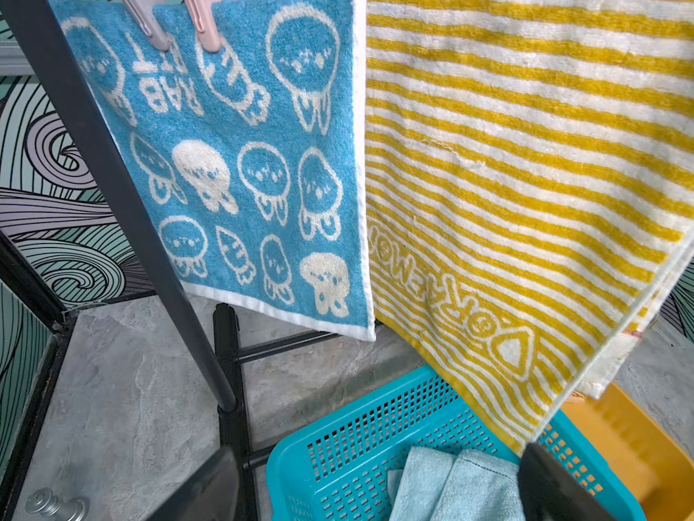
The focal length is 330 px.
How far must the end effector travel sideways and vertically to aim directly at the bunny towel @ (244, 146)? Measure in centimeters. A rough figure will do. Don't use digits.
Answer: left ten centimetres / up five centimetres
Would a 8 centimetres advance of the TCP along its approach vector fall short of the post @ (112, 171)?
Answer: yes
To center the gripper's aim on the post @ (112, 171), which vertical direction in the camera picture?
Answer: up
